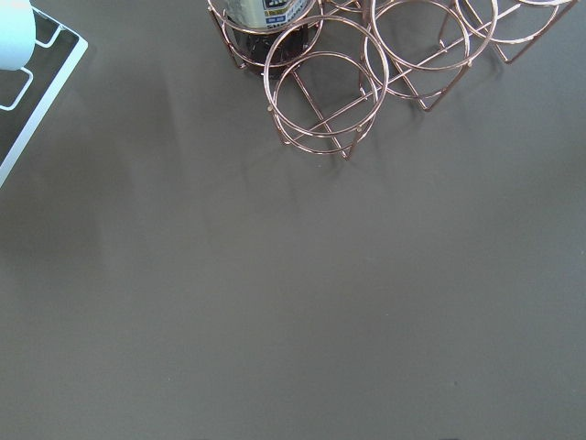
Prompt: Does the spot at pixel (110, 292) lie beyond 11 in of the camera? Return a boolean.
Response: true

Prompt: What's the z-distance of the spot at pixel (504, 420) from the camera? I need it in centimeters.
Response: 39.5 cm

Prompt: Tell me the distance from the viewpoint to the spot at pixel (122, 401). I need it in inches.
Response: 16.4 in

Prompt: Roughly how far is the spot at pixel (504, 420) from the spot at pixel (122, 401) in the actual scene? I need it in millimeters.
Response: 366 mm

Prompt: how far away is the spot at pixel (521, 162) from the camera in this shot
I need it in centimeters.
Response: 40.5 cm

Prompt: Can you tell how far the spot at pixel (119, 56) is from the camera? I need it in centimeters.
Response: 43.4 cm

